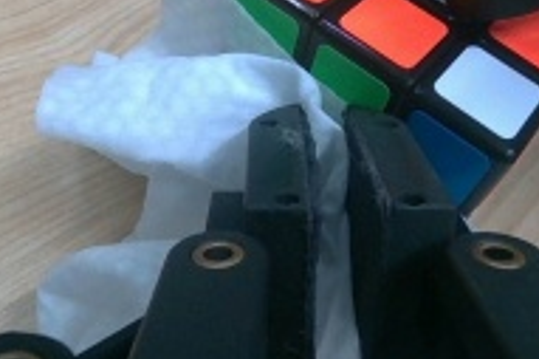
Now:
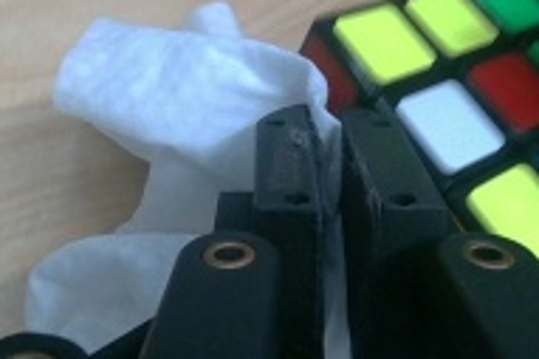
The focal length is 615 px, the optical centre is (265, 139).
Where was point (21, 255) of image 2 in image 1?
out of view
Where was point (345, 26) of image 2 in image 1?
moved
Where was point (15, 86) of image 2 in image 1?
out of view
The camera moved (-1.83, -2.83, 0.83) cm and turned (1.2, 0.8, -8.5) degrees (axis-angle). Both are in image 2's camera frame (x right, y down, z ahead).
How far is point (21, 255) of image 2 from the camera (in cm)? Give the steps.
Same point in image 1: out of view, so can't triangulate
Depth ≈ 12.7 cm
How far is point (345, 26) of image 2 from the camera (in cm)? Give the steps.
Same point in image 1: it moved, so can't triangulate
Depth ≈ 10.3 cm
